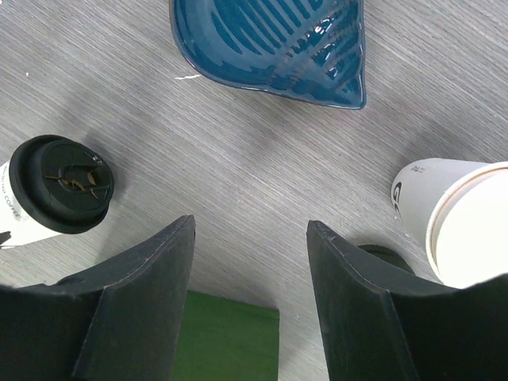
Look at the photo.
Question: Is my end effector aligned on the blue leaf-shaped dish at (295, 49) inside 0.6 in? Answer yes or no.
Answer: no

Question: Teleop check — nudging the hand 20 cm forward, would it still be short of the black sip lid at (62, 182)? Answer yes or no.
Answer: no

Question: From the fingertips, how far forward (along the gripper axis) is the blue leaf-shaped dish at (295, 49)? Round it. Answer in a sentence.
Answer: Ignoring sideways offset, the blue leaf-shaped dish at (295, 49) is ahead of the fingertips along the gripper's axis by 17 cm.

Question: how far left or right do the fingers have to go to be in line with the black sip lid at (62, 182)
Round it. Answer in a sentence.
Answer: The lateral offset of the black sip lid at (62, 182) from the gripper fingertips is 15 cm left.

